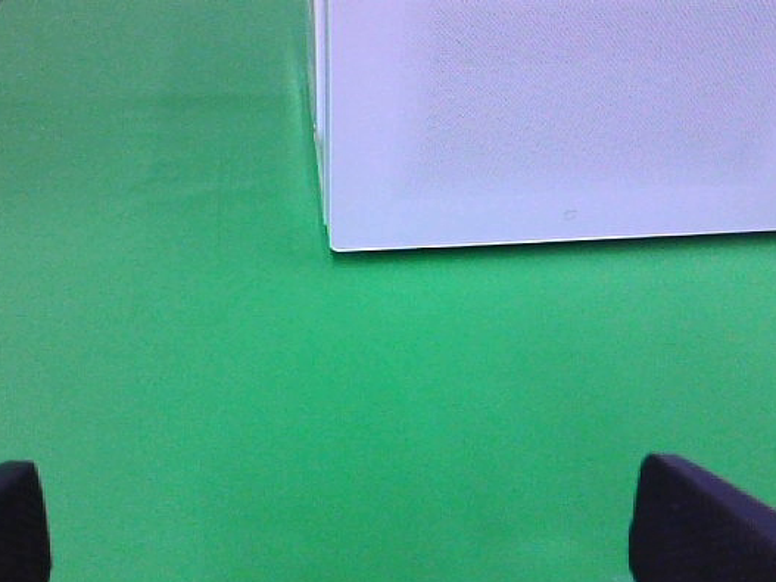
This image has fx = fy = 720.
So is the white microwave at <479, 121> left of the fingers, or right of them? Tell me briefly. The white microwave at <479, 121> lies to the gripper's right.
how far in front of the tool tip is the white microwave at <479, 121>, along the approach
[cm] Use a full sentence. Along the tool axis, the white microwave at <479, 121> sits beyond the tool tip by 38.6 centimeters.
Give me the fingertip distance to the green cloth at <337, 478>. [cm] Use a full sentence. The separation between the fingertips and the green cloth at <337, 478> measures 31.7 centimeters.
